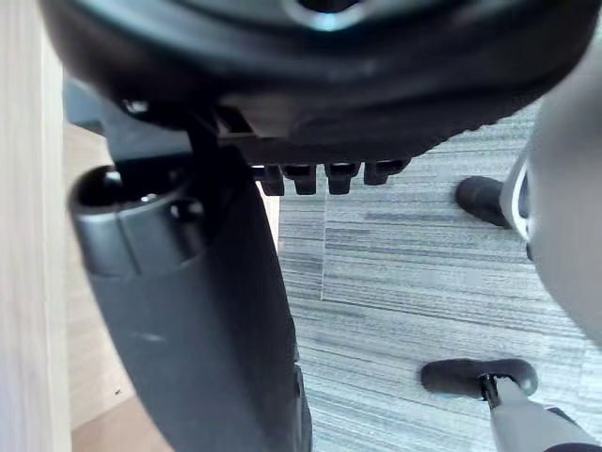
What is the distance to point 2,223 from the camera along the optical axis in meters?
0.28

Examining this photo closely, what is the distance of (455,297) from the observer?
1.828 ft

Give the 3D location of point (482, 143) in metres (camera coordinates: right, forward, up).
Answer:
(0.327, 0.533, 0.161)

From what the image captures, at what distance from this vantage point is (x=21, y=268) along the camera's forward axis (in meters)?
0.27

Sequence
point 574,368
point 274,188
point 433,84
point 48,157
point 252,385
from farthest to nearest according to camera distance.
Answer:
point 574,368 > point 48,157 > point 274,188 > point 252,385 > point 433,84

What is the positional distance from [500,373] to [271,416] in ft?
2.00

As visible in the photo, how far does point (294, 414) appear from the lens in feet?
0.28

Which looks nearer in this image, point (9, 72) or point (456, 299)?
point (9, 72)

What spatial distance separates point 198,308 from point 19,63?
14.96 inches

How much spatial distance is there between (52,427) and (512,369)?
0.67 meters

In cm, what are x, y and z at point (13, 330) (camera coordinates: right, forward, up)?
(-29.9, 28.2, -10.3)

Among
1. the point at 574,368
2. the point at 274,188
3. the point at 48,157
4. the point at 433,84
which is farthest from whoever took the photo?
the point at 574,368

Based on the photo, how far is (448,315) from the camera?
0.56 m

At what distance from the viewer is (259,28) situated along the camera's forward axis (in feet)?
0.12

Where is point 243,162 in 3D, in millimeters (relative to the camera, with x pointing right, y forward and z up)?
(-15, 66, 15)

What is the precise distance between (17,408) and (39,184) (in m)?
0.24

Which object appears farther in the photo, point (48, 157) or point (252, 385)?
point (48, 157)

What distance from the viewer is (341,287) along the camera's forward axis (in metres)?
0.64

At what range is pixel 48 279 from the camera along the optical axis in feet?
0.86

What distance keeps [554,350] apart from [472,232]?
0.25m

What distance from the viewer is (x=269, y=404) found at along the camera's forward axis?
7.2 cm

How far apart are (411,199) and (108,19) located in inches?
23.53

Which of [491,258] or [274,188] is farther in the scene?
[491,258]
